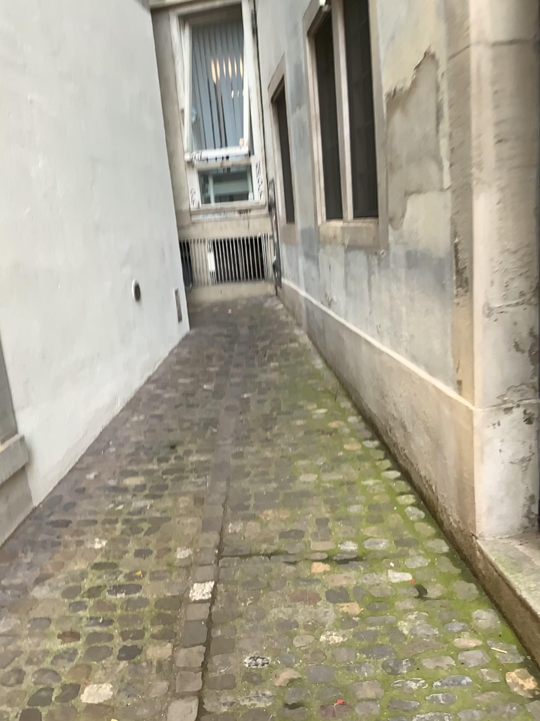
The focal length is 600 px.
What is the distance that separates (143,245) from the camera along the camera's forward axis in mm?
4809

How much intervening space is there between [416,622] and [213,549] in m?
0.85

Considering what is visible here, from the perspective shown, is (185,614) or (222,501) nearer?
(185,614)

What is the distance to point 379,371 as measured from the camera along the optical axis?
3092 millimetres

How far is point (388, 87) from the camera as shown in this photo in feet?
8.32

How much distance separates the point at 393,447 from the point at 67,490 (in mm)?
1641

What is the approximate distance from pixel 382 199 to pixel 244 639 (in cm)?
199

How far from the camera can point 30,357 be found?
288 centimetres

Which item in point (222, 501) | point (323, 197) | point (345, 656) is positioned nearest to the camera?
point (345, 656)

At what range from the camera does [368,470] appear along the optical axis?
2.92 m

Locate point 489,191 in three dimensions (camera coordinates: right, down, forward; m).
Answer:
(0.68, -0.50, 1.85)

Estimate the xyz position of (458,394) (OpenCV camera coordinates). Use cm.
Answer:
(69, 15, 217)

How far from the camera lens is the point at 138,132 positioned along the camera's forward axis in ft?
16.1

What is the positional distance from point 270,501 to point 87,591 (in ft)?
2.88

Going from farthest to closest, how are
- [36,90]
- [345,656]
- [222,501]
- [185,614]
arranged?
[36,90] → [222,501] → [185,614] → [345,656]

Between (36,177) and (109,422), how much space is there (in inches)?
59.5

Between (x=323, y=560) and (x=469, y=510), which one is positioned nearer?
(x=469, y=510)

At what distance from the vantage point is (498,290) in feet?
6.23

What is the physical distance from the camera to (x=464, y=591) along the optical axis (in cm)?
207

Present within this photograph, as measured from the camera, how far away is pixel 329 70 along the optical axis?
389cm

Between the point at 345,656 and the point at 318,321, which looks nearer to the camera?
the point at 345,656

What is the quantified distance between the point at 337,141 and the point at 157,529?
8.75 feet

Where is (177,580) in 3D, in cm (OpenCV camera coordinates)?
(-34, 85, 224)
